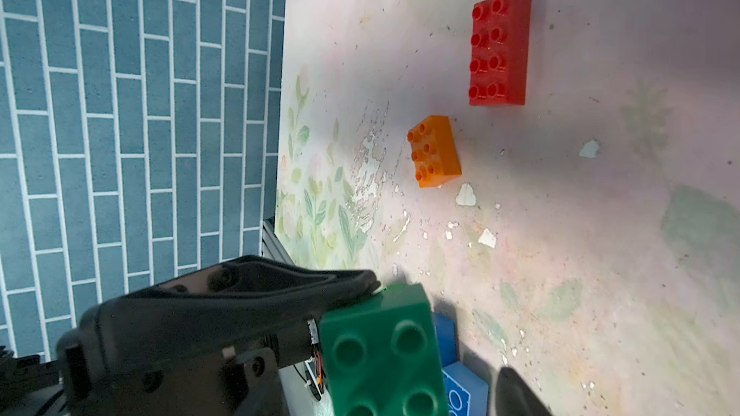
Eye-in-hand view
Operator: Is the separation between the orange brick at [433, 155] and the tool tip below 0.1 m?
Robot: no
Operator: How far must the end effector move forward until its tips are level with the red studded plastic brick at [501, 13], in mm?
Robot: 188 mm
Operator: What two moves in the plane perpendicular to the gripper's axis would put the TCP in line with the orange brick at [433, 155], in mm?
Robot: right 42 mm, down 30 mm
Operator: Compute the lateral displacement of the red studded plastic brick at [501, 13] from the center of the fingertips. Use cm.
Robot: right 7.6 cm
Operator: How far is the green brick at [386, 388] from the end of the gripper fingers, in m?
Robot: 0.007 m
